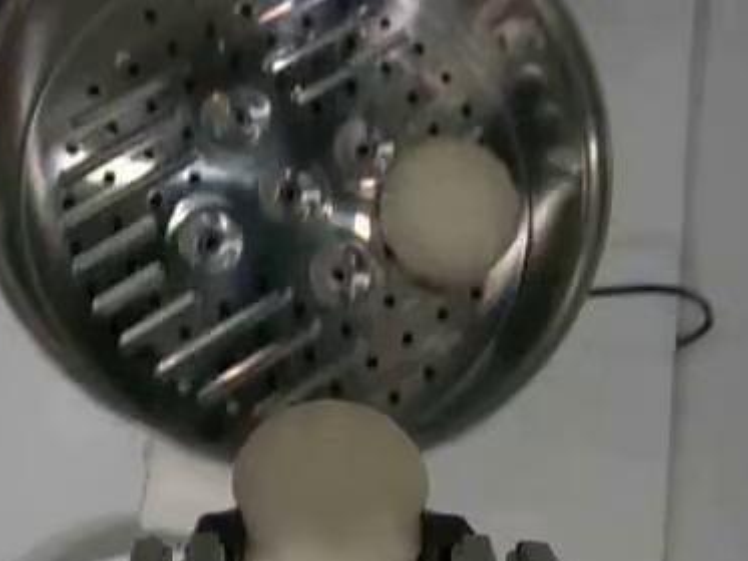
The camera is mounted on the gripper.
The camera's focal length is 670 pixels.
Q: Set the gripper width for the dough at (x=448, y=193): how wide is it?
A: About 72 mm.
Q: Can you tell how far the dough at (x=448, y=193) is from the camera?
A: About 329 mm.
